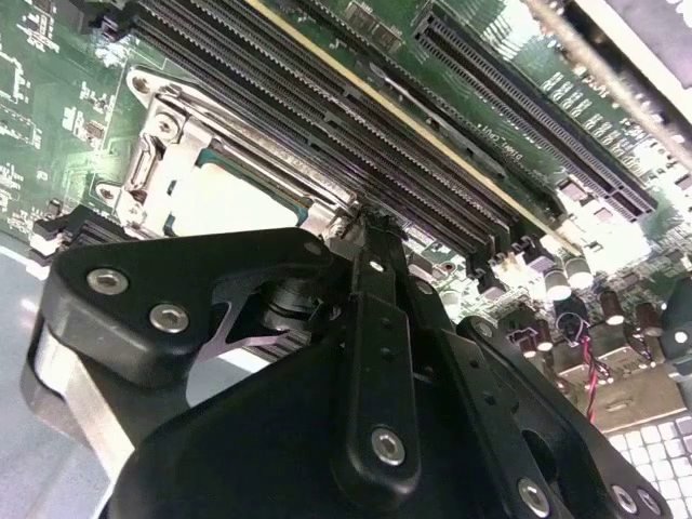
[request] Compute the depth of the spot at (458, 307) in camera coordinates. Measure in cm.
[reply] roughly 17.6cm
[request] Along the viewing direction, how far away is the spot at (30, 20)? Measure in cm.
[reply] roughly 12.8cm
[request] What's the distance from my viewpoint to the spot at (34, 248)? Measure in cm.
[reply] roughly 17.8cm
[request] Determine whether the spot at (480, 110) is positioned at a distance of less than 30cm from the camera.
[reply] yes
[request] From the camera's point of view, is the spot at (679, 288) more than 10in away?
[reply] no
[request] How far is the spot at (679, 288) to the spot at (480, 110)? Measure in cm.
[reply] roughly 10.5cm
